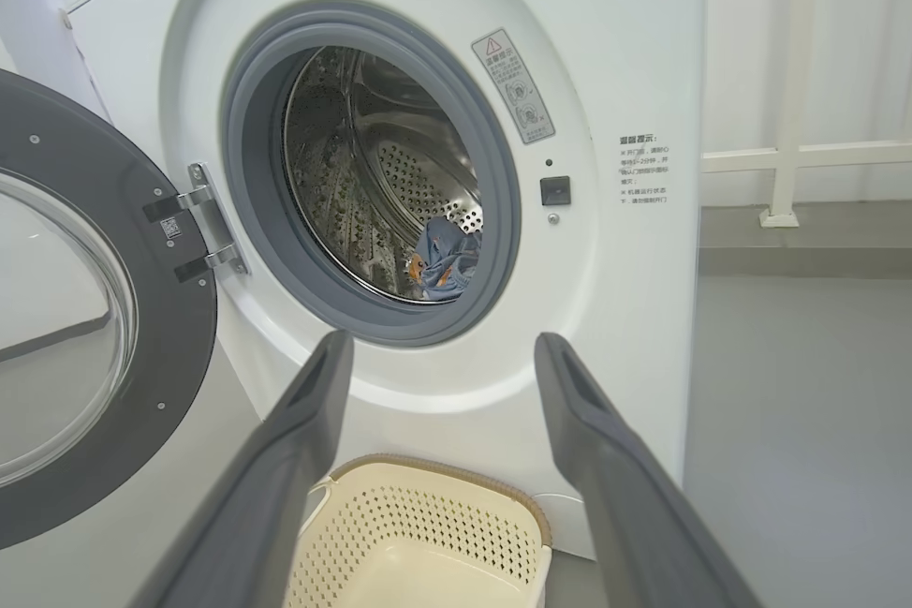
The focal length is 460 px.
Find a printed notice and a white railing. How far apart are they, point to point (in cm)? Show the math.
Printed notice: pixel (494, 49), depth ≈ 31.3 cm
White railing: pixel (786, 156), depth ≈ 87.1 cm
Gap across the image ≈ 65.5 cm
Depth gap = 87.1 − 31.3 = 55.8 cm
Total distance = √(gap across the image² + depth gap²) = √(65.5² + 55.8²) = 86.0 cm
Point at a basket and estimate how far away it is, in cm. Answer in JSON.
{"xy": [424, 536], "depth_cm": 57.2}
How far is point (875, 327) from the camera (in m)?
0.731
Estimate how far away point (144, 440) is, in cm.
49.0
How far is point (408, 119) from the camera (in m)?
0.693
